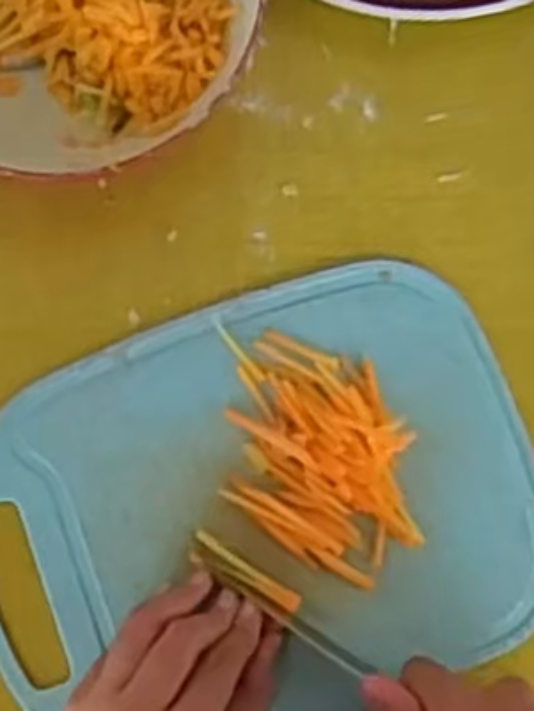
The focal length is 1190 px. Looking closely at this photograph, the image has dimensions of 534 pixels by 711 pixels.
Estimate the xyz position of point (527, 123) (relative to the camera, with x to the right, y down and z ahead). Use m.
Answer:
(0.119, -0.107, 0.571)

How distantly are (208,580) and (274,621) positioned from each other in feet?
0.107

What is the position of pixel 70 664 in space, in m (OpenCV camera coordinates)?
(-0.084, 0.133, 0.504)

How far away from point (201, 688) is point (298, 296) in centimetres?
17.9

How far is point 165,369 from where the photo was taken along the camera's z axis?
53.0 cm

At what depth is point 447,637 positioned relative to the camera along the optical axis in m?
0.523

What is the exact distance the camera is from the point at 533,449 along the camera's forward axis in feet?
1.783

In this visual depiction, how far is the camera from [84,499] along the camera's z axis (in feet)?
1.695

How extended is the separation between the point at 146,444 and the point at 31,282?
91 millimetres

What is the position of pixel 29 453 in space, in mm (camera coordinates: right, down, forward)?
(-105, 43, 518)

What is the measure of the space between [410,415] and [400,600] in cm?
8.1

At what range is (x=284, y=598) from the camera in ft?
1.691

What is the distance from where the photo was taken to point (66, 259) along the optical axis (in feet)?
1.765

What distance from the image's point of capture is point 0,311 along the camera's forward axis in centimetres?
53.3

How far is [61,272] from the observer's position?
53.7 centimetres

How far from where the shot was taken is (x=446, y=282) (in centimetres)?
55.1

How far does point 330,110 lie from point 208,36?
0.071 meters

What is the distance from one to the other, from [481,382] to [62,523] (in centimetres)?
19.6
